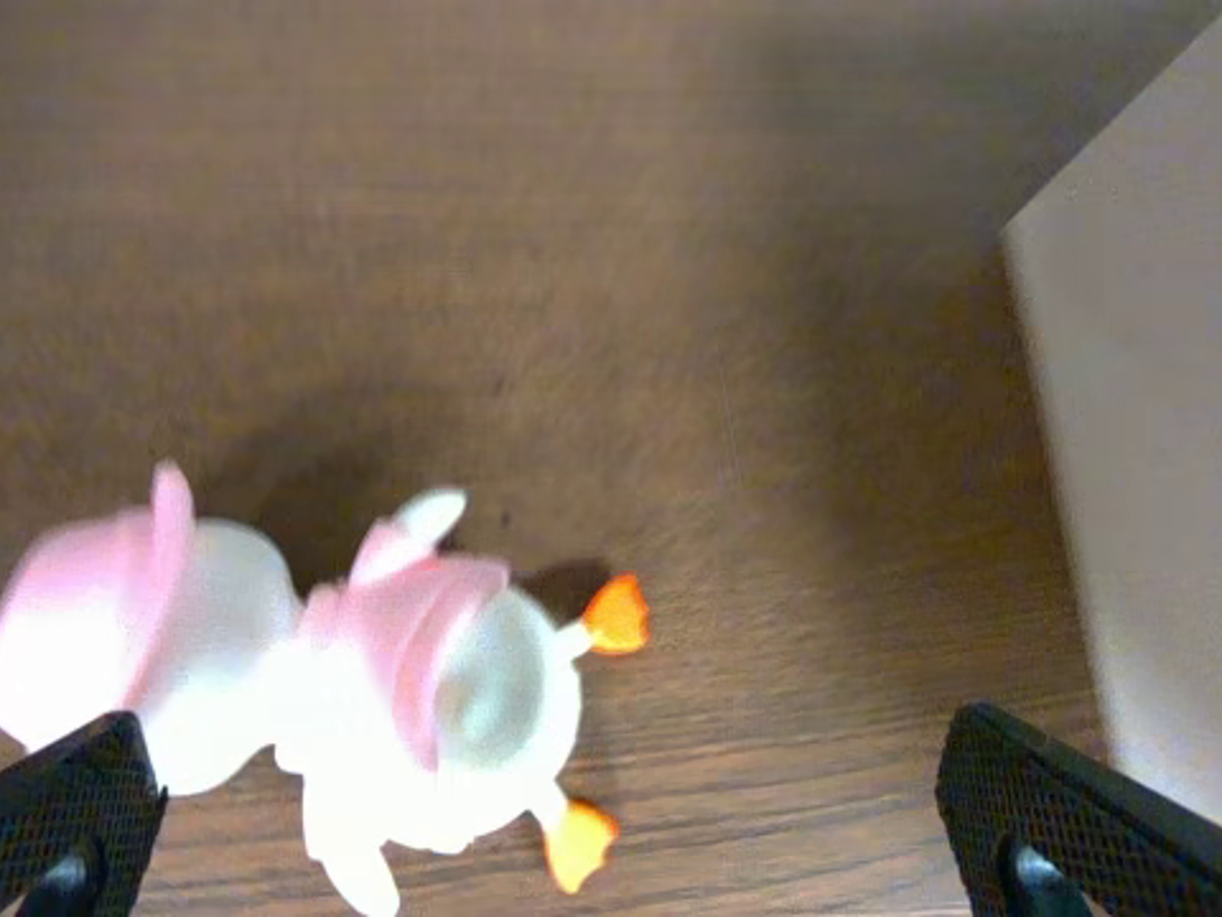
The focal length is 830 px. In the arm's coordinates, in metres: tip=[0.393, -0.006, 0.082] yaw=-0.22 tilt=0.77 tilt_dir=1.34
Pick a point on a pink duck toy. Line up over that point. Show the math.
Pink duck toy: at (398, 678)
Where the gripper would land: (549, 743)
Offset right in the picture ≈ -0.026 m
Offset up in the picture ≈ 0.011 m
Picture right, in the arm's axes = (cos(yaw), sin(yaw)) = (cos(-0.22), sin(-0.22)) = (0.976, -0.218)
Picture up, in the arm's axes = (-sin(yaw), cos(yaw)) = (0.218, 0.976)
Move = offset right × picture right + offset up × picture up = -0.026 × (0.976, -0.218) + 0.011 × (0.218, 0.976) = (-0.023, 0.016) m
New position = tip + move = (0.393, -0.006) + (-0.023, 0.016) = (0.370, 0.010) m
Distance to move = √((-0.023)² + 0.016²) = 0.028 m
Lined up already (within 0.02 m)? 0.028 ≥ 0.02, so no
